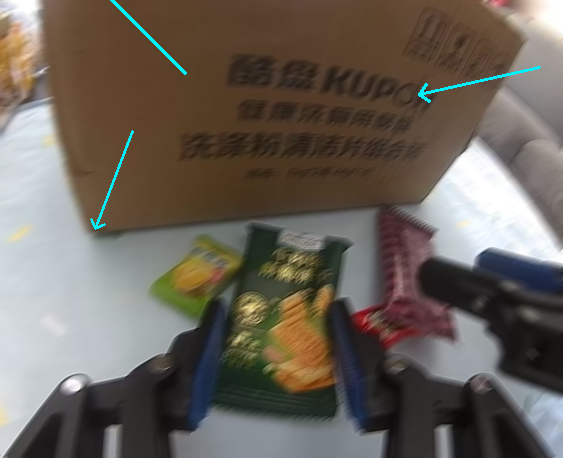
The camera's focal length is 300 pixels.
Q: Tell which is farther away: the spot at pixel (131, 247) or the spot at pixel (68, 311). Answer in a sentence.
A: Given the spot at pixel (131, 247) and the spot at pixel (68, 311), the farther one from the lens is the spot at pixel (131, 247).
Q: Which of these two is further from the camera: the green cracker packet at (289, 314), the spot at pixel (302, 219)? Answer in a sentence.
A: Given the green cracker packet at (289, 314) and the spot at pixel (302, 219), the farther one from the lens is the spot at pixel (302, 219).
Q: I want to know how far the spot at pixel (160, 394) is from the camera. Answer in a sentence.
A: From the viewpoint of this photo, the spot at pixel (160, 394) is 64 mm away.
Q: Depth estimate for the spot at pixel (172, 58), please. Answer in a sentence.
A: Measured from the camera, the spot at pixel (172, 58) is 84 mm away.
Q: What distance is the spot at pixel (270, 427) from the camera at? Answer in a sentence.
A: The depth of the spot at pixel (270, 427) is 103 mm.
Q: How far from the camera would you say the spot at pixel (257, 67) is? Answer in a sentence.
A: Measured from the camera, the spot at pixel (257, 67) is 97 mm away.
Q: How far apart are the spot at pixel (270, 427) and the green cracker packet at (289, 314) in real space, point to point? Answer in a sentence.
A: distance from the spot at pixel (270, 427) to the green cracker packet at (289, 314) is roughly 48 mm
